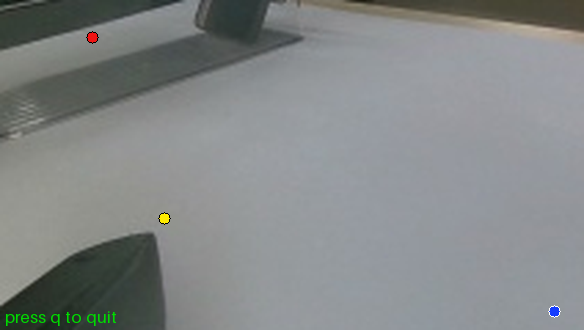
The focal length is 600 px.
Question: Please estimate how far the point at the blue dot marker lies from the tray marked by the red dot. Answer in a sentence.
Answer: From the point at the blue dot marker to the tray marked by the red dot it is 33.6 cm.

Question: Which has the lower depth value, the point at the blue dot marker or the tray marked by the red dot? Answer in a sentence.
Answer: Between the tray marked by the red dot and the point at the blue dot marker, the nearer to the camera turns out to be the point at the blue dot marker.

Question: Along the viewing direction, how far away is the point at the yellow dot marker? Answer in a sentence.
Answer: The point at the yellow dot marker lies at roughly 28.9 cm from the camera.

